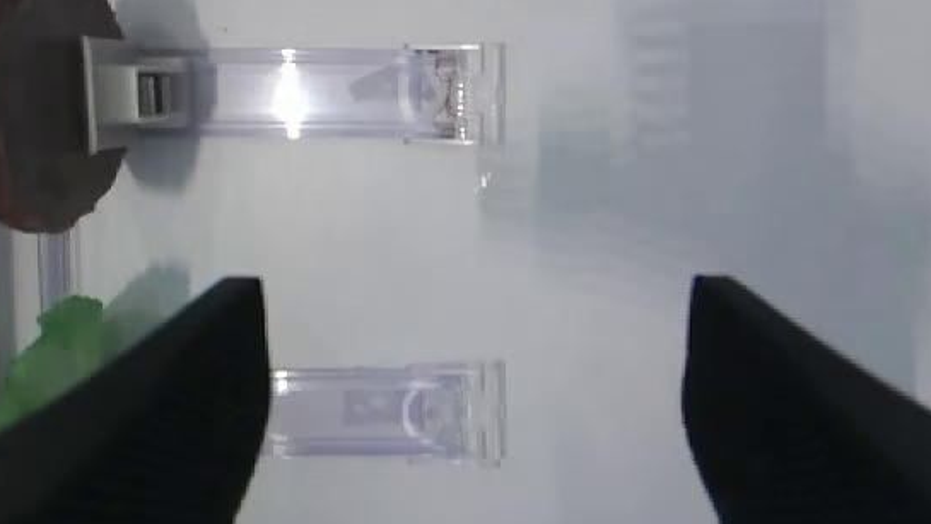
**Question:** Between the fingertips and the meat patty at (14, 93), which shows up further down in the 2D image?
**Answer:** the fingertips

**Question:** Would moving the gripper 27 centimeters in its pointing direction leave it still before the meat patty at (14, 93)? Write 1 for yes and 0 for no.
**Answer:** 0

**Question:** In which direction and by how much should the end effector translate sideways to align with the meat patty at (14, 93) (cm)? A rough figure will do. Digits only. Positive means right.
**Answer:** -13

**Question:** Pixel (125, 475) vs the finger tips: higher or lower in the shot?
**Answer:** lower

